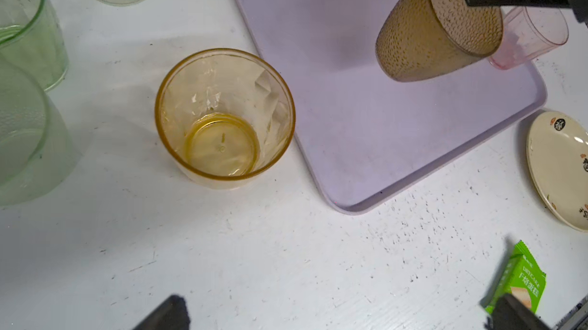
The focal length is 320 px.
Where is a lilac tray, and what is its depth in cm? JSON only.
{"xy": [380, 132], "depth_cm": 34.6}
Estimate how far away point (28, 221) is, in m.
0.218
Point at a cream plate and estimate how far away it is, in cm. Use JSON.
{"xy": [567, 167], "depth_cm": 44.3}
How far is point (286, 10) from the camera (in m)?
0.352
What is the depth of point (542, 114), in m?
0.440
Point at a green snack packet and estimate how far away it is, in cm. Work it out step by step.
Location: (523, 279)
Edge pixels: (501, 275), (541, 294)
Size in the image = sqrt((541 - 501)^2 + (294 - 275)^2) = 44 px
Real size ≈ 4.7 cm
Depth = focal length * real size / size in the image = 320 * 4.7 / 44 = 34.2 cm
